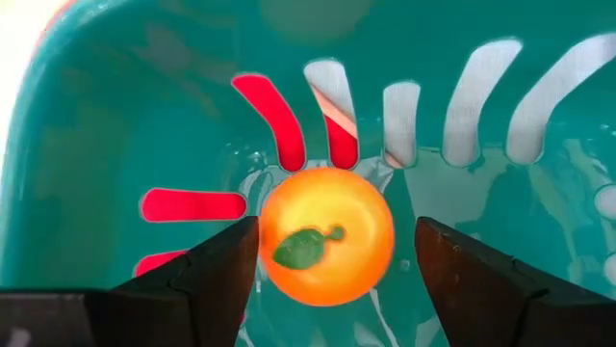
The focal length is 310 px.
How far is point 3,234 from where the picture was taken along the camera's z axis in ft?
0.27

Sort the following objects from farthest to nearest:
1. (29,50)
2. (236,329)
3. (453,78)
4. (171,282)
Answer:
(29,50) → (453,78) → (236,329) → (171,282)

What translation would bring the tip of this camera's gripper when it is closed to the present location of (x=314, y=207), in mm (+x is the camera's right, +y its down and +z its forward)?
(-9, -9, -6)

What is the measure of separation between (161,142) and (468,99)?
118 millimetres

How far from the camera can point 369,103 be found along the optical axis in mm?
126

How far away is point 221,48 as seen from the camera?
0.297 ft

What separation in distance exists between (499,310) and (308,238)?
0.06m

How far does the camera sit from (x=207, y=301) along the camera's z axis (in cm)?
6.4

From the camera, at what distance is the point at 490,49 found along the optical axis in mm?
91

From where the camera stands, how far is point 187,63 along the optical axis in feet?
0.31

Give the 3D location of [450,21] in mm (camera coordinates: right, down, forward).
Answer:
(37, -41, 81)

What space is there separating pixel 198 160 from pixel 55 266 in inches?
2.42

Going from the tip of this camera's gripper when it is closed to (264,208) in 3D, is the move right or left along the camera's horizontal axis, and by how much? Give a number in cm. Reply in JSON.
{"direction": "left", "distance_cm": 2.7}

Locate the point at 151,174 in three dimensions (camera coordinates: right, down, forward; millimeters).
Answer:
(-61, -1, 119)

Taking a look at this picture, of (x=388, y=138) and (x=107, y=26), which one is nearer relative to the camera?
(x=107, y=26)

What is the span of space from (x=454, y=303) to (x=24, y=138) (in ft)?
0.41

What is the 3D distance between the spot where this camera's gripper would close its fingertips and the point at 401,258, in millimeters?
51

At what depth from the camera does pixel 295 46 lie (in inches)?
3.62

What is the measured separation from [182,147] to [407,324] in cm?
12.4

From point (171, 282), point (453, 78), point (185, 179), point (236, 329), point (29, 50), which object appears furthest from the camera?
point (29, 50)

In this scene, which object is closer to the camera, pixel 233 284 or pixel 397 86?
pixel 233 284

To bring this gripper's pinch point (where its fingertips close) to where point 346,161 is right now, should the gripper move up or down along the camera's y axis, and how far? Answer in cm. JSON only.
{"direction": "up", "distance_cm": 2.7}

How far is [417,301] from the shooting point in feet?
0.46

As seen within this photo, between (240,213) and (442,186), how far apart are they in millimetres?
100

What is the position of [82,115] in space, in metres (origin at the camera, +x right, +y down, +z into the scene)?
(-0.068, -0.018, 0.092)

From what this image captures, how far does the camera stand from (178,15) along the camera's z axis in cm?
7.8

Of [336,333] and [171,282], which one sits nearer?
[171,282]
